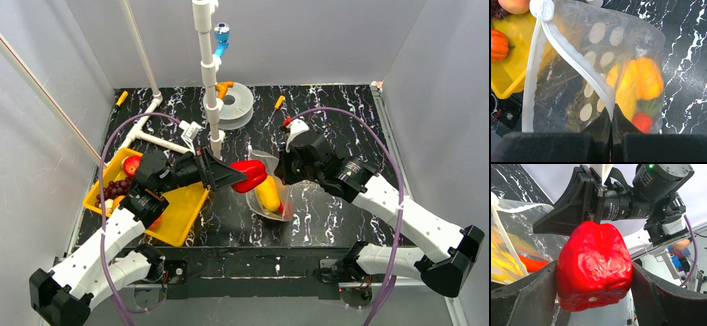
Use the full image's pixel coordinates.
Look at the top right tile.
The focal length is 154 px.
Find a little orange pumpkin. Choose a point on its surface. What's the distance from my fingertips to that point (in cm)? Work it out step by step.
Where the fingertips would meet: pixel (611, 106), depth: about 14.9 cm
Little orange pumpkin: pixel (493, 44), depth: about 38.9 cm
Ahead = object depth - fingertip depth = 38.9 - 14.9 = 24.0 cm
Right of the fingertips: about -30.6 cm
Down from the fingertips: about -12.6 cm
Distance = sqrt(ahead^2 + right^2 + down^2) = sqrt(24.0^2 + (-30.6)^2 + (-12.6)^2) = 40.9 cm
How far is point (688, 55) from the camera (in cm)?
32.7
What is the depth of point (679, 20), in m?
0.33
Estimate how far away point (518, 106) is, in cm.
43.9
